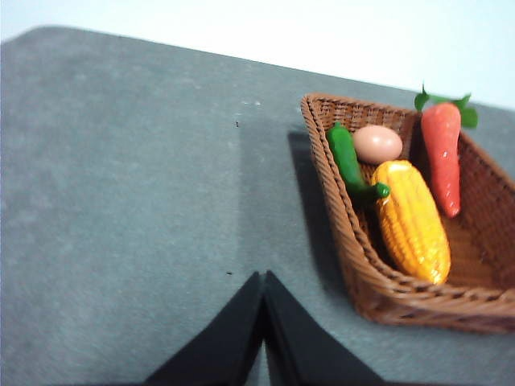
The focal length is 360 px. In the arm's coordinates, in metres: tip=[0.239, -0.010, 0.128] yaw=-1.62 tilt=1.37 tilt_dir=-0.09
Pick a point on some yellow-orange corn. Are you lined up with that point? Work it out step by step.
Yellow-orange corn: at (412, 219)
Spot straight below the gripper: below the image
Error right in the image ≈ 0.125 m
Error up in the image ≈ 0.137 m
Image right, in the arm's axes = (cos(yaw), sin(yaw)) = (cos(-1.62), sin(-1.62)) = (-0.049, -0.999)
Image up, in the arm's axes = (-sin(yaw), cos(yaw)) = (0.999, -0.049)
Move = error right × image right + error up × image up = 0.125 × (-0.049, -0.999) + 0.137 × (0.999, -0.049) = (0.131, -0.132) m
Target = tip + move = (0.239, -0.010) + (0.131, -0.132) = (0.370, -0.142) m
Distance to move = √(0.131² + (-0.132)²) = 0.186 m
Lined up (within 0.02 m)? 0.186 ≥ 0.02, so no
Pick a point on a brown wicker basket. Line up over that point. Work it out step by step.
Brown wicker basket: at (378, 289)
Spot straight below the gripper: below the image
Error right in the image ≈ 0.078 m
Error up in the image ≈ 0.062 m
Image right, in the arm's axes = (cos(yaw), sin(yaw)) = (cos(-1.62), sin(-1.62)) = (-0.049, -0.999)
Image up, in the arm's axes = (-sin(yaw), cos(yaw)) = (0.999, -0.049)
Move = error right × image right + error up × image up = 0.078 × (-0.049, -0.999) + 0.062 × (0.999, -0.049) = (0.058, -0.081) m
Target = tip + move = (0.239, -0.010) + (0.058, -0.081) = (0.297, -0.091) m
Distance to move = √(0.058² + (-0.081)²) = 0.100 m
Lined up already (within 0.02 m)? 0.100 ≥ 0.02, so no
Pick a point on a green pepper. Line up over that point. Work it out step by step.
Green pepper: at (347, 159)
Spot straight below the gripper: below the image
Error right in the image ≈ 0.098 m
Error up in the image ≈ 0.244 m
Image right, in the arm's axes = (cos(yaw), sin(yaw)) = (cos(-1.62), sin(-1.62)) = (-0.049, -0.999)
Image up, in the arm's axes = (-sin(yaw), cos(yaw)) = (0.999, -0.049)
Move = error right × image right + error up × image up = 0.098 × (-0.049, -0.999) + 0.244 × (0.999, -0.049) = (0.239, -0.110) m
Target = tip + move = (0.239, -0.010) + (0.239, -0.110) = (0.478, -0.120) m
Distance to move = √(0.239² + (-0.110)²) = 0.263 m
Lined up already (within 0.02 m)? 0.263 ≥ 0.02, so no
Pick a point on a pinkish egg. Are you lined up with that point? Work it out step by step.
Pinkish egg: at (378, 145)
Spot straight below the gripper: below the image
Error right in the image ≈ 0.144 m
Error up in the image ≈ 0.293 m
Image right, in the arm's axes = (cos(yaw), sin(yaw)) = (cos(-1.62), sin(-1.62)) = (-0.049, -0.999)
Image up, in the arm's axes = (-sin(yaw), cos(yaw)) = (0.999, -0.049)
Move = error right × image right + error up × image up = 0.144 × (-0.049, -0.999) + 0.293 × (0.999, -0.049) = (0.286, -0.158) m
Target = tip + move = (0.239, -0.010) + (0.286, -0.158) = (0.525, -0.168) m
Distance to move = √(0.286² + (-0.158)²) = 0.327 m
Lined up (within 0.02 m)? 0.327 ≥ 0.02, so no
